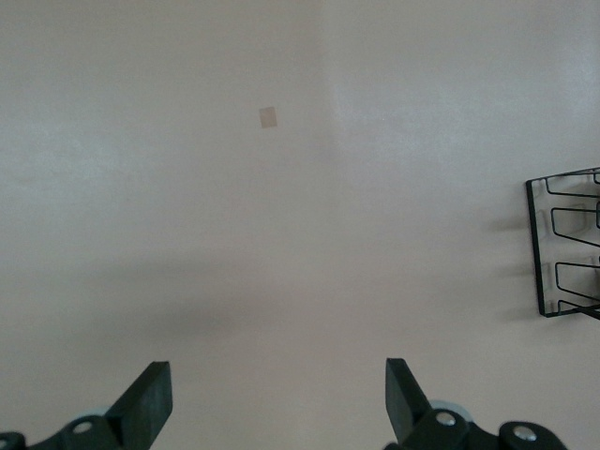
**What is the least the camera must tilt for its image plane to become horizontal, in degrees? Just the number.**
5

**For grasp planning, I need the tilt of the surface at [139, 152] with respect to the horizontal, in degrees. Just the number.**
0

